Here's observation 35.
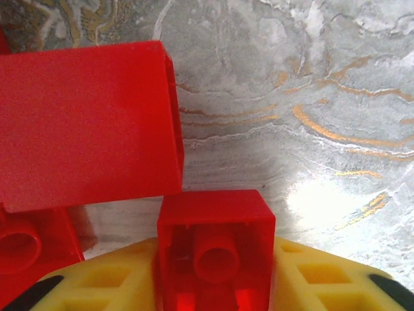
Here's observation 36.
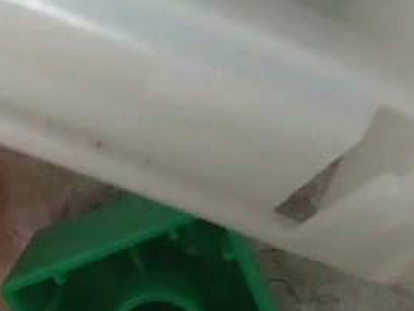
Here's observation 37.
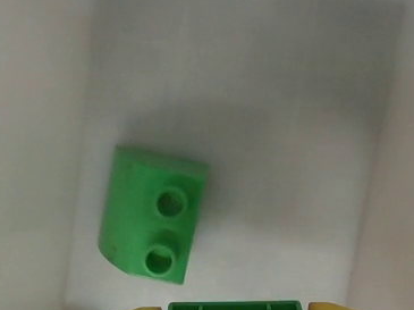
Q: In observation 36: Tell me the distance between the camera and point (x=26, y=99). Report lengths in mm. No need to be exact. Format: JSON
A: {"value_mm": 55}
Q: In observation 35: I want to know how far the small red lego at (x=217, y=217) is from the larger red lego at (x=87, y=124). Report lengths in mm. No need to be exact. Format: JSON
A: {"value_mm": 41}
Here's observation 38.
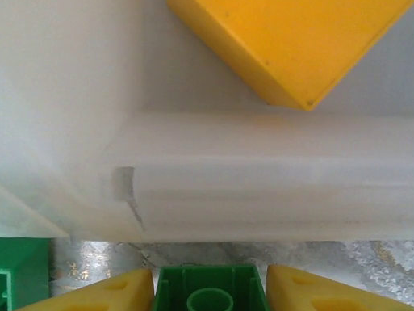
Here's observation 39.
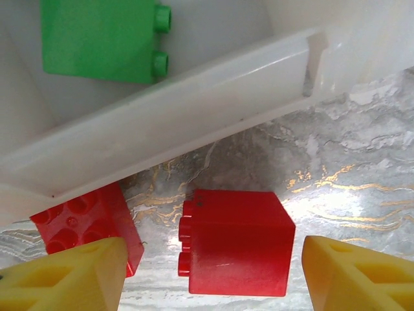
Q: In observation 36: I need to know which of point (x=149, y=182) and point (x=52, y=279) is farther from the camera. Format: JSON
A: {"value": "point (x=52, y=279)"}
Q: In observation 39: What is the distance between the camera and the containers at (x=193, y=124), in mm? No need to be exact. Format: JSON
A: {"value_mm": 73}
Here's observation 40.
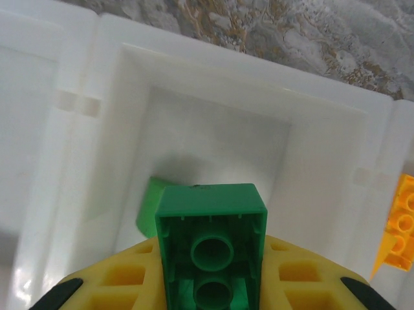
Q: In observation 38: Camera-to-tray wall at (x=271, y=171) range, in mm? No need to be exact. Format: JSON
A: {"value_mm": 90}
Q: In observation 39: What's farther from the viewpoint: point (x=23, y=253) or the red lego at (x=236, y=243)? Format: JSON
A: {"value": "point (x=23, y=253)"}
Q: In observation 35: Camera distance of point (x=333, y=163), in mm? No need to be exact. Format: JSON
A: {"value_mm": 91}
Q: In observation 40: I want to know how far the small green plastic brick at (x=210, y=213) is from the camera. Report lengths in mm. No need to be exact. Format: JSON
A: {"value_mm": 68}
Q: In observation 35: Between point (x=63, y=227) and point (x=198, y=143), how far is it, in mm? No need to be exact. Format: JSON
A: {"value_mm": 51}
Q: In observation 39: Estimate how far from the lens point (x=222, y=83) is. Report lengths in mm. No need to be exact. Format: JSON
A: {"value_mm": 65}
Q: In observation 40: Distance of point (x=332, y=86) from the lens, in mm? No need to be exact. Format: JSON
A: {"value_mm": 99}
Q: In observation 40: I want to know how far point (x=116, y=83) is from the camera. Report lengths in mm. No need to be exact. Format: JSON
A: {"value_mm": 95}
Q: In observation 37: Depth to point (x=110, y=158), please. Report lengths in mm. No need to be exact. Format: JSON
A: {"value_mm": 151}
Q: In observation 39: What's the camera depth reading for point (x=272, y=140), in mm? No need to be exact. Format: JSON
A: {"value_mm": 116}
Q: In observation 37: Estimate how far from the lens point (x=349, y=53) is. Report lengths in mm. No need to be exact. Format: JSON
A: {"value_mm": 143}
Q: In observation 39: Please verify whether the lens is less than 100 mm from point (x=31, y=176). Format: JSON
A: {"value": true}
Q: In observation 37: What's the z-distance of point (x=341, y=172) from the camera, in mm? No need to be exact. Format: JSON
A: {"value_mm": 149}
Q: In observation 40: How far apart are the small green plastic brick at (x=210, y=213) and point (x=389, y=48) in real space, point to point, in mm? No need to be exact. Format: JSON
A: {"value_mm": 195}
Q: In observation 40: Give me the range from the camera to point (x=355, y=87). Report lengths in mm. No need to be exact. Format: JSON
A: {"value_mm": 100}
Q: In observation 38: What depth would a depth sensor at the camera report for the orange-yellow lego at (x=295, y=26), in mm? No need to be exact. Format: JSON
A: {"value_mm": 56}
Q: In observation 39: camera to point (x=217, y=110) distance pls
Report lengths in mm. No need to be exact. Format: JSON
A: {"value_mm": 71}
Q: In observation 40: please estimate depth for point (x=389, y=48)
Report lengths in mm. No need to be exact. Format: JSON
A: {"value_mm": 180}
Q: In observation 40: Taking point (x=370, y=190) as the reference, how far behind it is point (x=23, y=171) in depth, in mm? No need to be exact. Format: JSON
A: {"value_mm": 65}
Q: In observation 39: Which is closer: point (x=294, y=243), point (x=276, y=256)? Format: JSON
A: {"value": "point (x=276, y=256)"}
